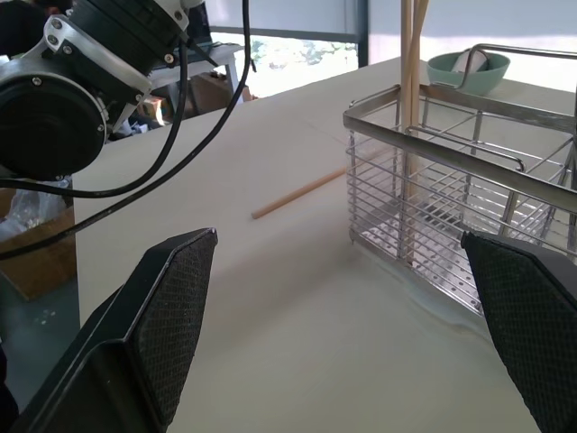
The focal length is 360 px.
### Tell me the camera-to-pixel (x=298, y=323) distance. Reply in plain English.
Pixel (x=298, y=323) sits about 29.7 cm away.

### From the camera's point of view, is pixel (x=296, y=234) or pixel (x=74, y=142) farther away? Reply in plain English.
Pixel (x=296, y=234) is farther.

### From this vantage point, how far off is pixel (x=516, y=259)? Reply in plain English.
Looks like 7.7 cm.

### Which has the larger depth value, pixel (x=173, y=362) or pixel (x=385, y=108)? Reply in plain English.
Pixel (x=385, y=108), by depth.

